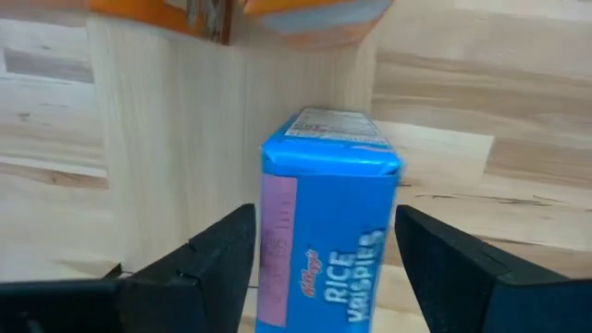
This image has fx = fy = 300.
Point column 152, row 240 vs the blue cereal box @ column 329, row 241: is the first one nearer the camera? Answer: No.
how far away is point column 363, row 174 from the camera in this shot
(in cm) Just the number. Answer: 9.0
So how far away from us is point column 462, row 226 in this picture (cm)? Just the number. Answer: 27.0
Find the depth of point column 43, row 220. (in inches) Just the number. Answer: 12.3
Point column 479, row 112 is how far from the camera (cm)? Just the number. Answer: 24.1
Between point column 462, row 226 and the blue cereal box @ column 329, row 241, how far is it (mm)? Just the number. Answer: 222
